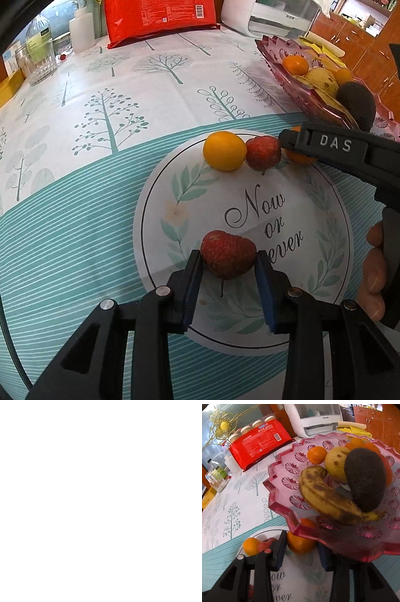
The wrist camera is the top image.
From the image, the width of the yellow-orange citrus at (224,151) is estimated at 3.4 cm.
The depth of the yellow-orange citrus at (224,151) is 13.8 cm.
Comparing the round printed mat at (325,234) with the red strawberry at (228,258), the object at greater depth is the round printed mat.
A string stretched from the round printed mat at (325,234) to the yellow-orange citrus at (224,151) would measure 11.8 cm.
